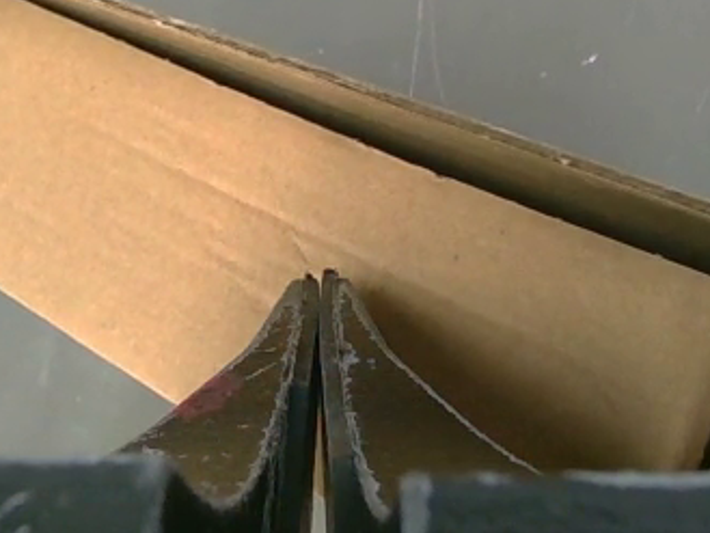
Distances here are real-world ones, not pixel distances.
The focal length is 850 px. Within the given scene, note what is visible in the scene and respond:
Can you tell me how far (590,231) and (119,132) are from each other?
98 millimetres

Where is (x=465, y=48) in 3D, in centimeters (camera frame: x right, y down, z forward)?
(4.7, -9.3, 35.2)

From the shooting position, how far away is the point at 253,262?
16.1 cm

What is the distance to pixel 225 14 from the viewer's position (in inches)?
15.58

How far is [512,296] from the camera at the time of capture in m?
0.146

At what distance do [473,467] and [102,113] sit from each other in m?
0.131

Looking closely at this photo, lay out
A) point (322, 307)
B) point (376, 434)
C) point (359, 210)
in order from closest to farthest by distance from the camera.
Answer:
point (376, 434) < point (322, 307) < point (359, 210)

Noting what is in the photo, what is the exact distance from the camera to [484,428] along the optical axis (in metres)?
0.145

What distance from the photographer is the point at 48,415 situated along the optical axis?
375 mm

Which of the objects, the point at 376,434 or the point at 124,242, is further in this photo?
the point at 124,242

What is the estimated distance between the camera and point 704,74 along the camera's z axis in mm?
318

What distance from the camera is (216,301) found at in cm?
16.2

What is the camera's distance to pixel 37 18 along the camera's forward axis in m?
0.190

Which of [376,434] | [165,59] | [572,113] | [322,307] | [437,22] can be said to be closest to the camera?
[376,434]

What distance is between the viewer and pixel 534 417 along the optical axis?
143 mm

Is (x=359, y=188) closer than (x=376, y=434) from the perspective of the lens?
No

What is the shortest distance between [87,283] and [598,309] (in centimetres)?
9.9

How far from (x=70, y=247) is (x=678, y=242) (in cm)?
11.8

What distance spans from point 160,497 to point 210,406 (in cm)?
5.9

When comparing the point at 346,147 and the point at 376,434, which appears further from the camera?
the point at 346,147

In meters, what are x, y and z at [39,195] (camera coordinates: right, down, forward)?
(-0.068, -0.015, 0.180)

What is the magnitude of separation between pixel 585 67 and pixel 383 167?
20.5 cm

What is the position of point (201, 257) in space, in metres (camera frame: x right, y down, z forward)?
(-0.030, -0.002, 0.165)
